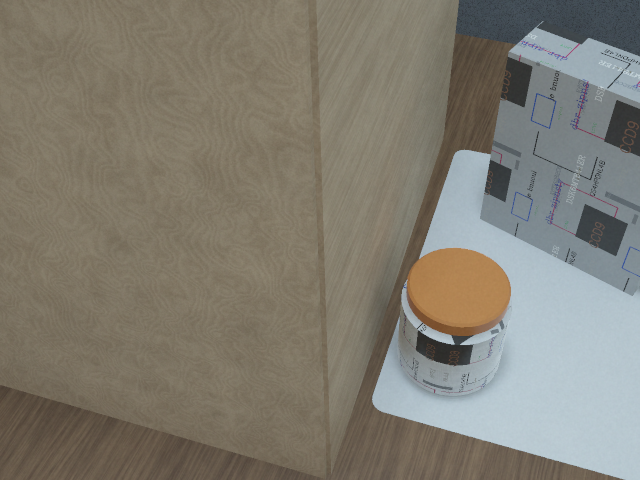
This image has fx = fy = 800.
The real-world distance between the jar at 453,321 and pixel 279,192 is approximately 24.6 centimetres.
The segment joining pixel 473,337 and pixel 387,314 has a length of 13.3 centimetres.
In camera coordinates, the jar at 453,321 has a depth of 60.3 centimetres.
The depth of pixel 414,212 is 78.7 centimetres.
Straight-line distance, pixel 414,212 to pixel 534,245: 12.1 centimetres.
For pixel 279,192 versus pixel 534,245, the deeper object is pixel 534,245.
